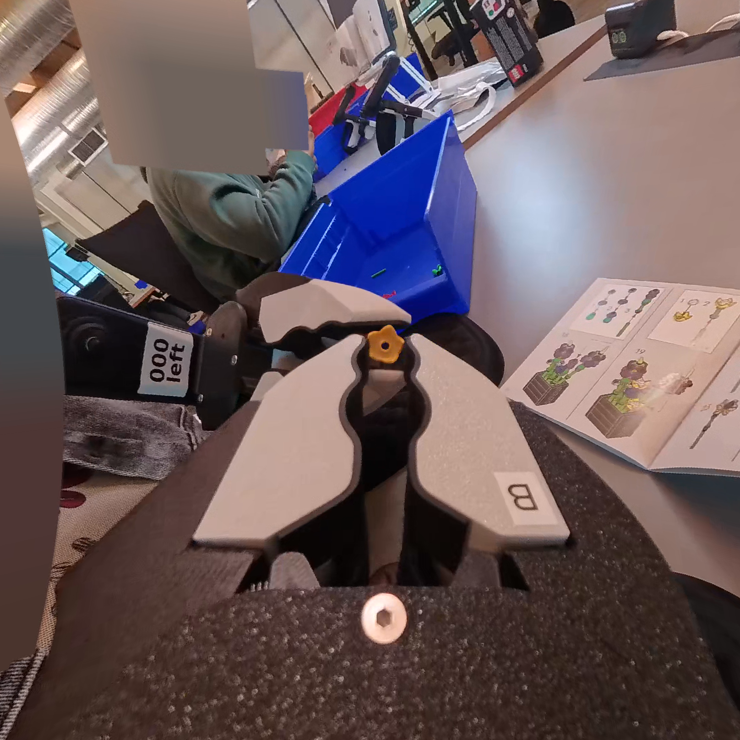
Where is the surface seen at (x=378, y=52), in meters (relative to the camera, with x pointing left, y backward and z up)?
(-0.023, -0.966, 0.841)

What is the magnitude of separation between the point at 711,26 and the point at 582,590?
0.659 metres

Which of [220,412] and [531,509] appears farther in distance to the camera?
[220,412]

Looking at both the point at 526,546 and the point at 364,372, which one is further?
the point at 364,372

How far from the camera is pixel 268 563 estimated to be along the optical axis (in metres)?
0.064

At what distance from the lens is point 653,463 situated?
0.172 metres

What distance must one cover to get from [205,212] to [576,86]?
764 mm

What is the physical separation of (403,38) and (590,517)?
48.63 inches

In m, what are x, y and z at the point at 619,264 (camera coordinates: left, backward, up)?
(-0.187, -0.264, 0.078)

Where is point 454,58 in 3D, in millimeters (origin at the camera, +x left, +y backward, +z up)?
(-982, -4156, 3598)

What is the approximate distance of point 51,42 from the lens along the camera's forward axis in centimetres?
346.5

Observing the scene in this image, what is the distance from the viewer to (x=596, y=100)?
0.453 meters

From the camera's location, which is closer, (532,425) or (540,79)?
(532,425)

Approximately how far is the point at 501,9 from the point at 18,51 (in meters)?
4.823

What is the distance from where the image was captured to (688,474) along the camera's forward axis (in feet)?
0.533

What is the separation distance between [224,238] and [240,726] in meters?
0.989

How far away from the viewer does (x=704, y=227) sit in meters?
0.238

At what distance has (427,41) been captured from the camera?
4.333 metres

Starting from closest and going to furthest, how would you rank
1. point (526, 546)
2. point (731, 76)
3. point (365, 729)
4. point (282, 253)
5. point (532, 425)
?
point (365, 729) → point (526, 546) → point (532, 425) → point (731, 76) → point (282, 253)

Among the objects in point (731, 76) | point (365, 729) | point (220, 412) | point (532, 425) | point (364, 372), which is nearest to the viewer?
point (365, 729)

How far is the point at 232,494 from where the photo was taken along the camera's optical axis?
7.3 centimetres

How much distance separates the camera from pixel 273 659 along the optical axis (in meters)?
0.047

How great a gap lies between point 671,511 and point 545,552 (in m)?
0.147
